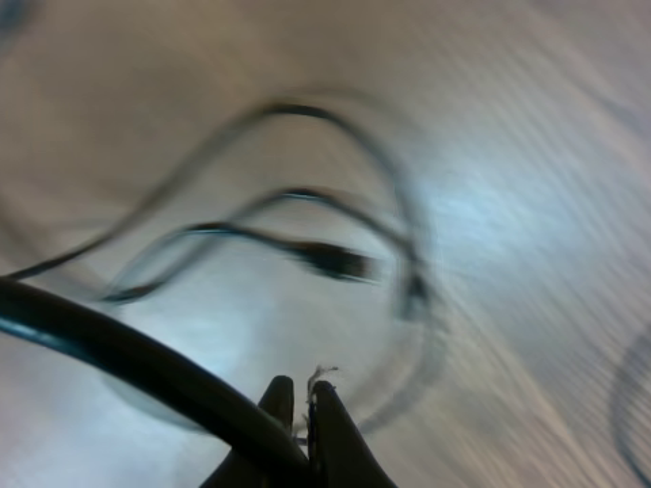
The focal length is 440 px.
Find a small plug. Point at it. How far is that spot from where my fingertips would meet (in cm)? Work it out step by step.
Where the fingertips would meet: pixel (302, 400), depth ≈ 9.5 cm
Small plug: pixel (335, 262), depth ≈ 26.4 cm
Forward = object depth - fingertip depth = 26.4 - 9.5 = 16.9 cm
Right of the fingertips ≈ 1.8 cm
Down from the fingertips ≈ -2.3 cm
Distance = √(forward² + right² + down²) = √(16.9² + 1.8² + (-2.3)²) = 17.2 cm
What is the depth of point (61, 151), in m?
0.263
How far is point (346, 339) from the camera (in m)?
0.276
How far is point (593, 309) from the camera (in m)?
0.255
